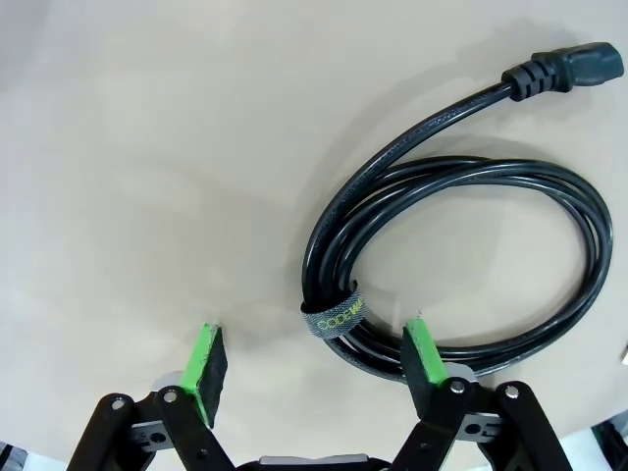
- Distance of the grey strap seen at (331, 319) from the lens?
- 5 inches
- Distance of point (276, 229) from the lens?
- 5 inches
- Distance of point (344, 210) from the lens?
- 5 inches
- Distance of point (234, 303) from the lens?
- 6 inches
- Distance of point (483, 267) from the lens?
- 6 inches
- Distance of point (148, 70) from the lens?
- 4 inches
- depth from camera for point (458, 114)
- 4 inches
- Where along the depth axis is point (352, 91), counting from the camera?
- 5 inches
